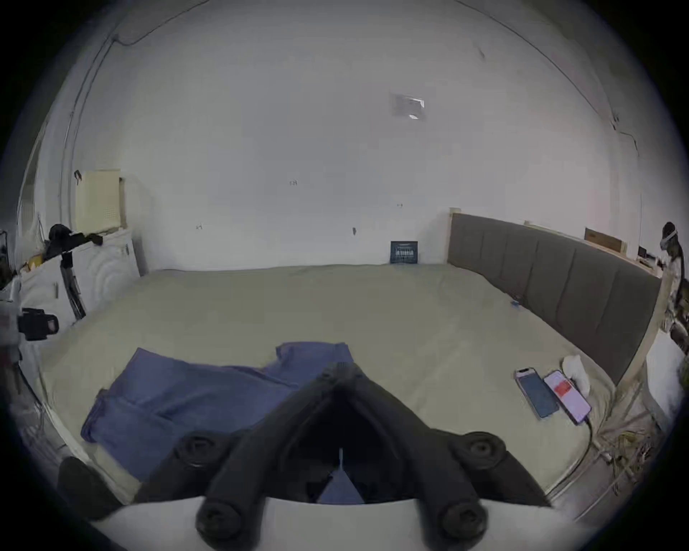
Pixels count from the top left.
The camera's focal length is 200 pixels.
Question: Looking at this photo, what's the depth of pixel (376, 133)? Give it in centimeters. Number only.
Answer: 96.0

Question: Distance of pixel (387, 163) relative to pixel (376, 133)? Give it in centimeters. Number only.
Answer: 19.1

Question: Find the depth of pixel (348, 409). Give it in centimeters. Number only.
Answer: 7.9

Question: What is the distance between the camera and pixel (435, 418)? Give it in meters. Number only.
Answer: 0.277

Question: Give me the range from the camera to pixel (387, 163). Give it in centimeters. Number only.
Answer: 102.6

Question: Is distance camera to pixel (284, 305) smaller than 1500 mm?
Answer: yes

